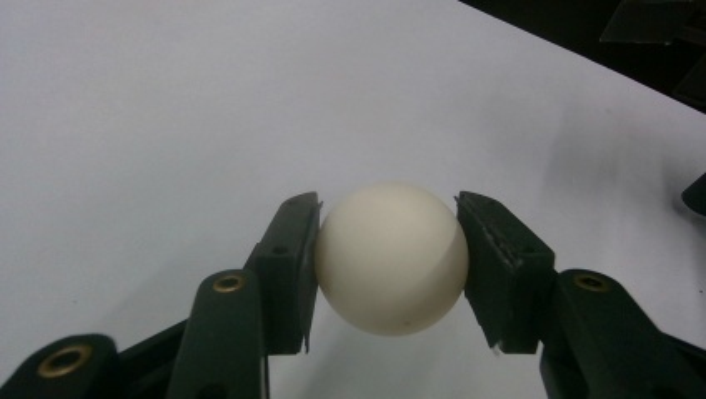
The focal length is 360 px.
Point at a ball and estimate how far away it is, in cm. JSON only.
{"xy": [392, 256], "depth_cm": 7.0}
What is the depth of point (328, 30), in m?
0.306
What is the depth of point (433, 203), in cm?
7.9
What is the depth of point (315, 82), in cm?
25.8
